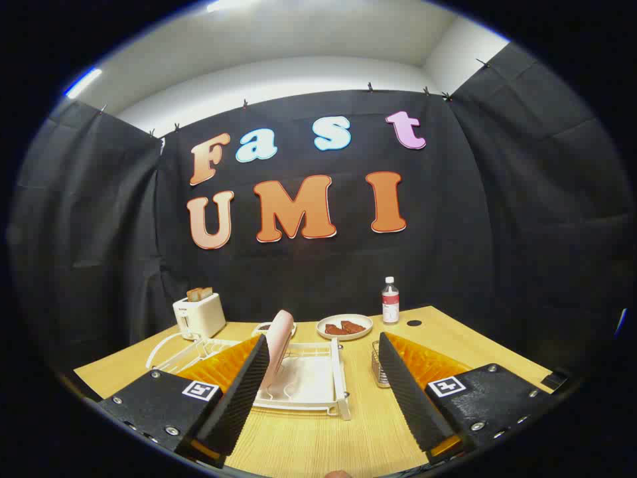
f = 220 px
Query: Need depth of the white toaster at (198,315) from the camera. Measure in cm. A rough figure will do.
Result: about 61 cm
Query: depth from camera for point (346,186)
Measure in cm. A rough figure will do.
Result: about 92 cm
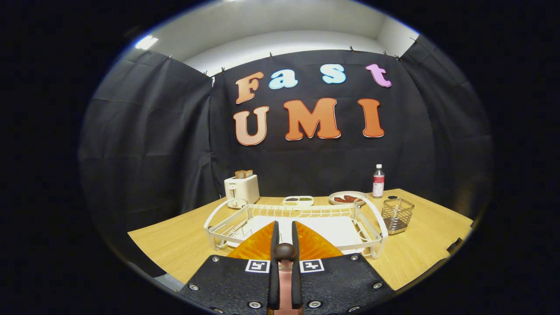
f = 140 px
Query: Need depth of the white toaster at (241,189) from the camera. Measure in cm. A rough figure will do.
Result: about 63 cm
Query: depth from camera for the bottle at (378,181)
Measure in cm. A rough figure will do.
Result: about 60 cm
